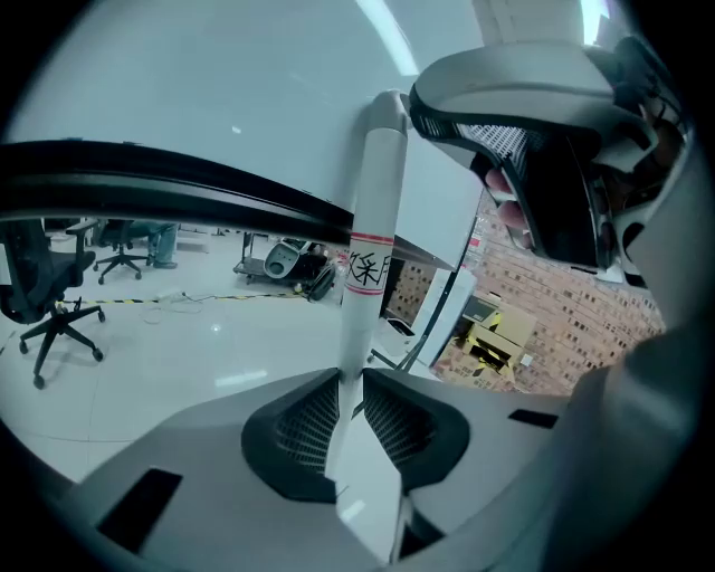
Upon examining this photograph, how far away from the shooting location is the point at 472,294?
1.13 metres

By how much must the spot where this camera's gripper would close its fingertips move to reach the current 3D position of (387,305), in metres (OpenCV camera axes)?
(0.410, 0.250, 1.875)

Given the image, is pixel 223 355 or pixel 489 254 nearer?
pixel 223 355

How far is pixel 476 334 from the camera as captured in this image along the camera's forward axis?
40.62 inches

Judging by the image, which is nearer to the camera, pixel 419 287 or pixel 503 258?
pixel 503 258

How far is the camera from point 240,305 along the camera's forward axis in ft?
4.32

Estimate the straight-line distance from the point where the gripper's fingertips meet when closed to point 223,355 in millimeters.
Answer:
1121

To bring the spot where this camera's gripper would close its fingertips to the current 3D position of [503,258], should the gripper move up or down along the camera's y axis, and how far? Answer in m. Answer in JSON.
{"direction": "up", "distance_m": 0.244}

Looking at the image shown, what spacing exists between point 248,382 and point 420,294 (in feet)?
5.50

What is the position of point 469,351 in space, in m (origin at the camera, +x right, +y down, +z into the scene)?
(0.865, 0.525, 1.039)

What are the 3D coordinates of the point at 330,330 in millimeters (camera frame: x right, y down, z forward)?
(-201, 452, 1482)

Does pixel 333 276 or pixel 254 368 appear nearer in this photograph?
pixel 254 368

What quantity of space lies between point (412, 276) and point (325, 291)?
1003 millimetres

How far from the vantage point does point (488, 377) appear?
92.5 centimetres

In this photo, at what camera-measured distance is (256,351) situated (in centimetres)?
95.7

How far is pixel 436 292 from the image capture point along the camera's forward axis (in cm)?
127.0

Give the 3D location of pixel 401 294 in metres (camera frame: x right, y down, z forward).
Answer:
(0.570, 0.163, 1.897)

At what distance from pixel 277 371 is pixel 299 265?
126.5 centimetres

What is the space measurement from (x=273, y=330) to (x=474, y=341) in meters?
1.51

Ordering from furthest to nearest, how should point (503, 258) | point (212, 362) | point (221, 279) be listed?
point (221, 279) → point (503, 258) → point (212, 362)

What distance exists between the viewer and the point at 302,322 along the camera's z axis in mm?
1437

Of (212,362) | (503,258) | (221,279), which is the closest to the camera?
(212,362)

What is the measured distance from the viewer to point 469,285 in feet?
3.61

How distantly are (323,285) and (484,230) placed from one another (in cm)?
163.7

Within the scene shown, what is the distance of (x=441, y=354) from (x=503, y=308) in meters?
0.58

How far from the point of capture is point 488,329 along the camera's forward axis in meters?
1.01

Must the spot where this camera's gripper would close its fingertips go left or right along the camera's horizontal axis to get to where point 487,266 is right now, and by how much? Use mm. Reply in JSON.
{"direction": "right", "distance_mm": 1213}
